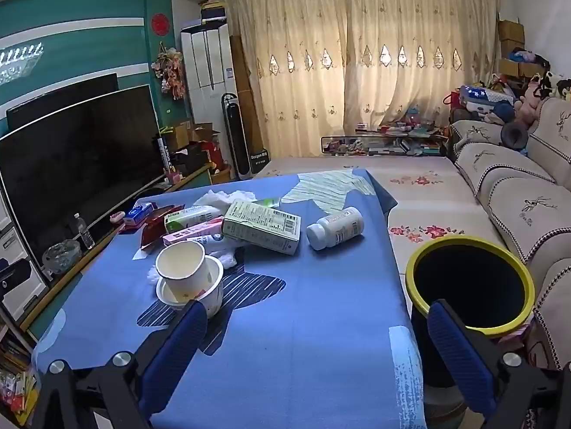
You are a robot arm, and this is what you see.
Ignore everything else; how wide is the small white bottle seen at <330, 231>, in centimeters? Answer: 4.4 cm.
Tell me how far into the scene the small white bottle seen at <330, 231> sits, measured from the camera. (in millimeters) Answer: 398 mm.
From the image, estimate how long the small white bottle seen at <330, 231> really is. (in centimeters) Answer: 9.2 cm.
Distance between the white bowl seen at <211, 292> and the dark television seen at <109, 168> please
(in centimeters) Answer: 195.9 cm.
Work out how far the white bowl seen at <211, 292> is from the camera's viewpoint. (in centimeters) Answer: 28.6 cm.
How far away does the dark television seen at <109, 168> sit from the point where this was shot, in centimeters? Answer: 152.6 cm.
